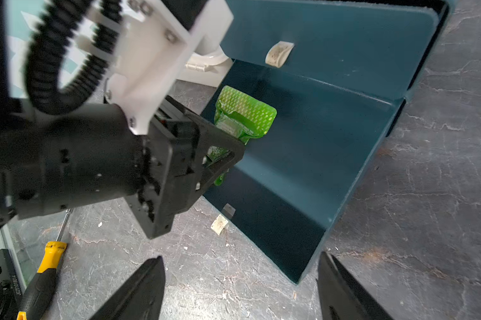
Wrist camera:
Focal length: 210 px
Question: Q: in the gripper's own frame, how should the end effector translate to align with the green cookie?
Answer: Right by 0.6 centimetres, up by 2.5 centimetres

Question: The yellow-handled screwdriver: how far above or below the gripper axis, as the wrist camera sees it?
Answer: Down by 21.2 centimetres

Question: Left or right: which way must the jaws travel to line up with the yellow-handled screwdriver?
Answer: Left

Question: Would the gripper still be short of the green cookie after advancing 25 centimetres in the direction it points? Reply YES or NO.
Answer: NO

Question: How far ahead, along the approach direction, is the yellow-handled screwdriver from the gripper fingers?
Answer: About 13.8 centimetres

